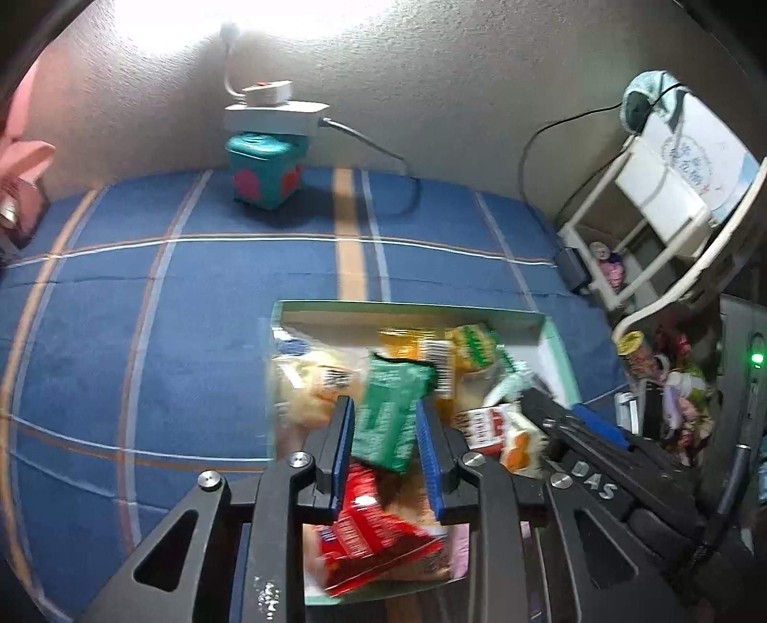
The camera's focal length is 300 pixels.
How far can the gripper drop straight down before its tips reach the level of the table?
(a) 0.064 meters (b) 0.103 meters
b
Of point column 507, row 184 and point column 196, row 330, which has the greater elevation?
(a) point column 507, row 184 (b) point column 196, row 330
a
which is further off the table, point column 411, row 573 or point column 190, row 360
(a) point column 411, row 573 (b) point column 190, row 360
a
